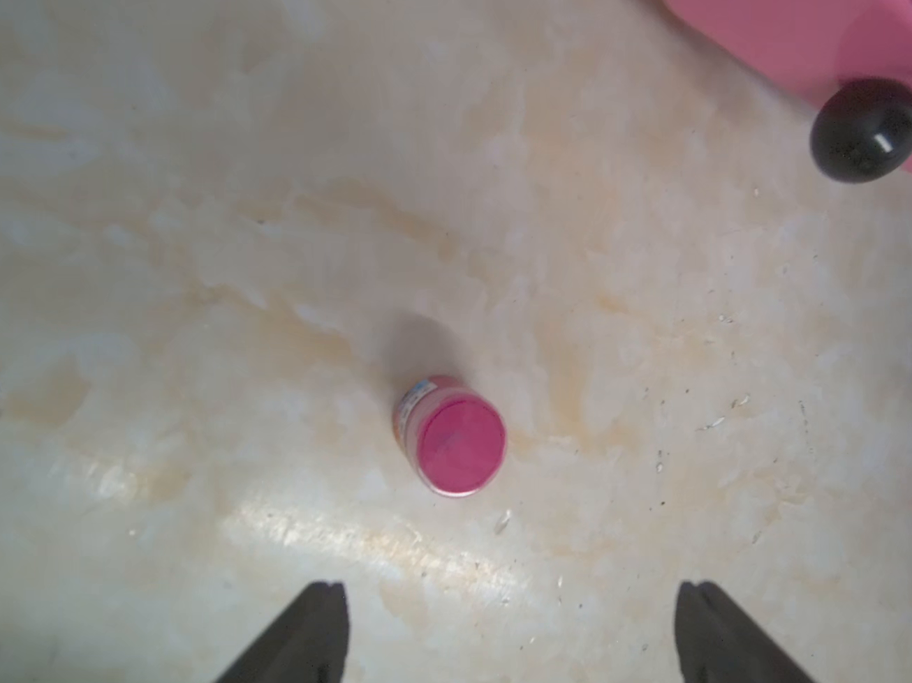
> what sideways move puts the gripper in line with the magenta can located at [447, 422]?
Left by 15 millimetres.
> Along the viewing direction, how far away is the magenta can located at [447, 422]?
Approx. 151 millimetres.
